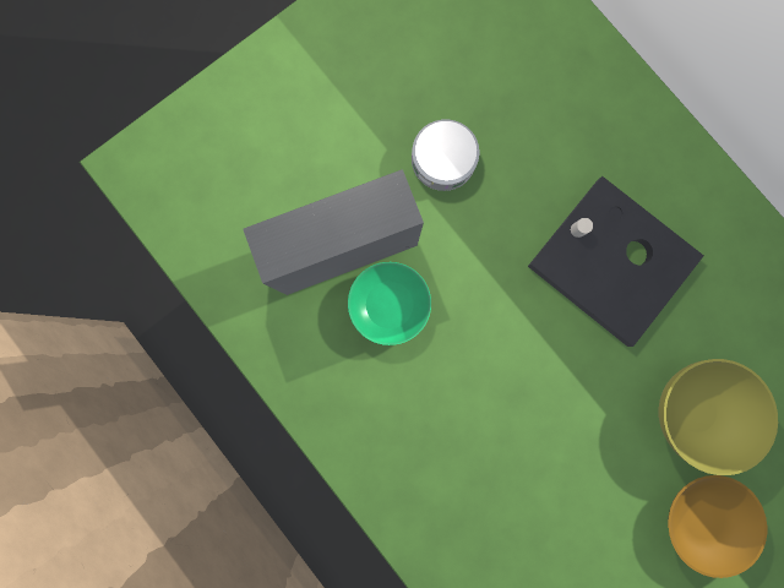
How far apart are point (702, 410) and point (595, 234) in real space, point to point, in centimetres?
25.9cm
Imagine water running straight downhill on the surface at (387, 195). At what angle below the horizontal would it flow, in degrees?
0°
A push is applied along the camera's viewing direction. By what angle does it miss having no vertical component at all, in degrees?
85°
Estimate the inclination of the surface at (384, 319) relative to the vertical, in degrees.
90°
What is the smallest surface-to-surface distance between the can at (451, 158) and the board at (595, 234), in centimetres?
13.1cm
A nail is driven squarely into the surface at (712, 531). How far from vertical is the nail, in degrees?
0°
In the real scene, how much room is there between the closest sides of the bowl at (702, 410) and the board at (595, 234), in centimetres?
5.5cm
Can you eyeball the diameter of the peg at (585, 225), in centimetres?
1.9cm
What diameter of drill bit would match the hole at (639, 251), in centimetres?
3.4cm
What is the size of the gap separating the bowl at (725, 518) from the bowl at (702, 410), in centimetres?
1.0cm
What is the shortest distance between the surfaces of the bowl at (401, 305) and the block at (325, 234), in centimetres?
0.8cm
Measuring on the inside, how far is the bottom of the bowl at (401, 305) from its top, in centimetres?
2.7cm
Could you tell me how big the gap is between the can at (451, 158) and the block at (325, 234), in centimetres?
3.8cm
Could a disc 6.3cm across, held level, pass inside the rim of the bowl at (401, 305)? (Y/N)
Y
